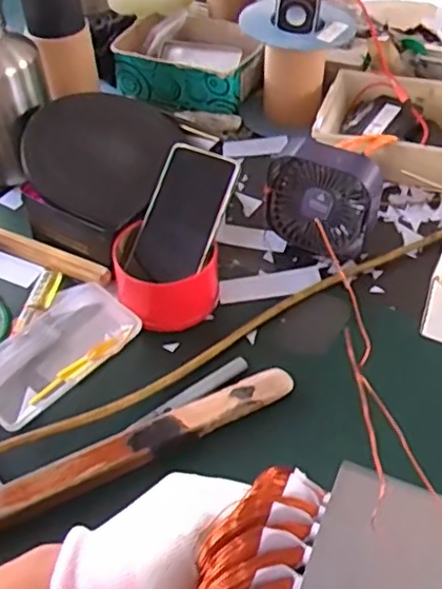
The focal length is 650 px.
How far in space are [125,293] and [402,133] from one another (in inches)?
16.83

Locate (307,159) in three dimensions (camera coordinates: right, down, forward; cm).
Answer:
(9.2, -14.4, 67.7)

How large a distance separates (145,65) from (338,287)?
0.477m

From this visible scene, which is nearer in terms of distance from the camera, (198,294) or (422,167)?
(198,294)

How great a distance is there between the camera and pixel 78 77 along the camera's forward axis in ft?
2.813

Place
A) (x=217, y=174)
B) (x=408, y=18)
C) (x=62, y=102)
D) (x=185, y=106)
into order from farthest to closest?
(x=408, y=18) → (x=185, y=106) → (x=62, y=102) → (x=217, y=174)

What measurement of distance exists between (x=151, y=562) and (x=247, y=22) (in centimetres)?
69.7

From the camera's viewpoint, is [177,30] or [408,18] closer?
[177,30]

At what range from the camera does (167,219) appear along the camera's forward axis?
0.667 metres

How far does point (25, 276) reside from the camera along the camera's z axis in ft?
2.357

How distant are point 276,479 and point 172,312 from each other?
0.994 feet

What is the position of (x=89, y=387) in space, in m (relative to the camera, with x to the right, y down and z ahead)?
(-0.122, 0.084, 0.630)

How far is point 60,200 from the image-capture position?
0.717 m

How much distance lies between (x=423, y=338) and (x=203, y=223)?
0.244 metres

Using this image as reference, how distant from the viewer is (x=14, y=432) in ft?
1.921

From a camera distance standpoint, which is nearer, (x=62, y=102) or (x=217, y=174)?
(x=217, y=174)

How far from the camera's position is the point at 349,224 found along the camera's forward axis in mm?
702

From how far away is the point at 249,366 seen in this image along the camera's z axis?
630 mm

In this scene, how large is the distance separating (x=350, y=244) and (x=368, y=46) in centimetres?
40.3

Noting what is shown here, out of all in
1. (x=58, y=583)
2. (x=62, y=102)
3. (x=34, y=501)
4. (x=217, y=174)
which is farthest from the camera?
(x=62, y=102)

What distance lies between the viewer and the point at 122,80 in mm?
974

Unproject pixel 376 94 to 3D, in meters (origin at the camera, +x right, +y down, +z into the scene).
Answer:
(0.214, -0.276, 0.868)

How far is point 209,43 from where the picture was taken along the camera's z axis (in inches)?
39.32
